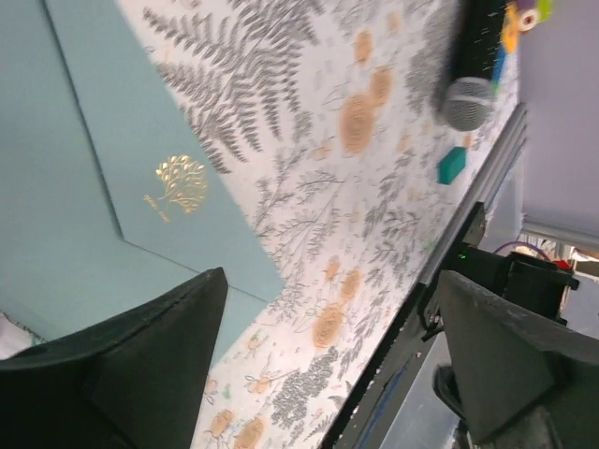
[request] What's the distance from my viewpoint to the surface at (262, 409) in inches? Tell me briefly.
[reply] The surface at (262, 409) has a depth from the camera of 12.2 in.
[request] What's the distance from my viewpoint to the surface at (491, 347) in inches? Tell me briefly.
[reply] The surface at (491, 347) has a depth from the camera of 3.6 in.
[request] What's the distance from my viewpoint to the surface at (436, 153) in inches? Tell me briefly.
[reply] The surface at (436, 153) has a depth from the camera of 16.9 in.
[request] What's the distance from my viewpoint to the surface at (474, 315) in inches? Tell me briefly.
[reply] The surface at (474, 315) has a depth from the camera of 4.1 in.
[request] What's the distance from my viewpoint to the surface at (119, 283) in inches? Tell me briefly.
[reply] The surface at (119, 283) has a depth from the camera of 7.9 in.
